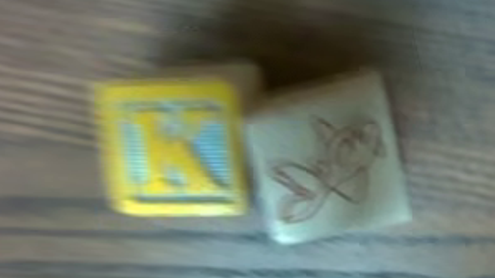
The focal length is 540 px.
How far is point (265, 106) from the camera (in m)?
0.112
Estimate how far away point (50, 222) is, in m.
0.161
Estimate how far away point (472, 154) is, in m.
0.139
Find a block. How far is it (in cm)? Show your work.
Pixel: (323, 146)
Edge pixels: (311, 89), (339, 231)
Size in pixels = √((339 − 311)² + (231 − 89)²) = 145 px
Physical size ≈ 3.1 cm
Distance from the camera = focal length × physical size / size in pixels = 540 × 3.1 / 145 = 11.5 cm
